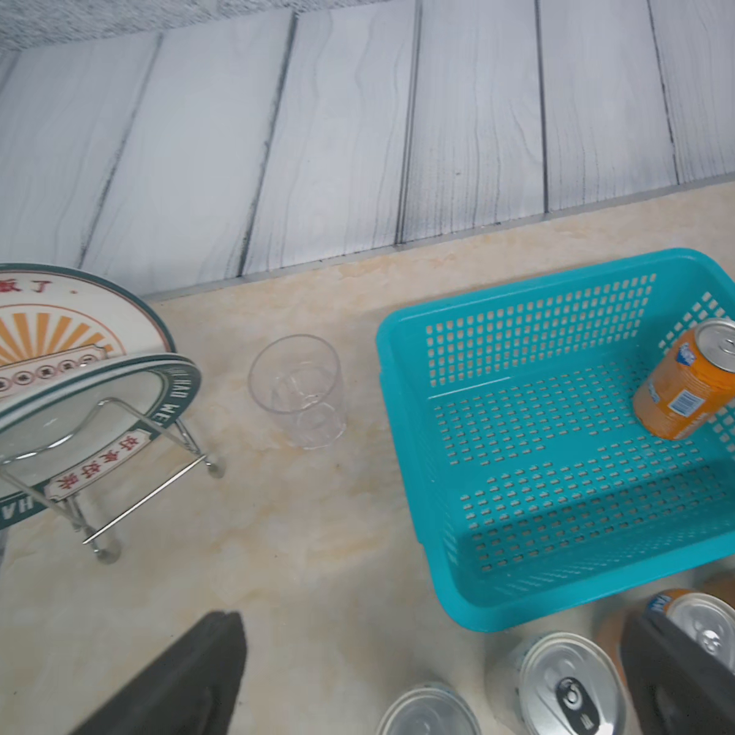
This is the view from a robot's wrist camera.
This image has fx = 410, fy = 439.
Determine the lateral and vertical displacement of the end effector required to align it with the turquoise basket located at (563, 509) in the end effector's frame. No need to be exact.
right: 5 inches, down: 7 inches
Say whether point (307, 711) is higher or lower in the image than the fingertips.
lower
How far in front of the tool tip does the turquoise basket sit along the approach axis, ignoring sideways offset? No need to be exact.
around 9 inches
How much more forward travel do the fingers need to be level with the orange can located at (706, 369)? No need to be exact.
around 10 inches
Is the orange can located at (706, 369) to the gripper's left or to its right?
right
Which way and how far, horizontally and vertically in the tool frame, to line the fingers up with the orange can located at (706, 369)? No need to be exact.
right: 9 inches, down: 2 inches
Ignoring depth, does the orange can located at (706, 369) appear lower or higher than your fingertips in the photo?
higher
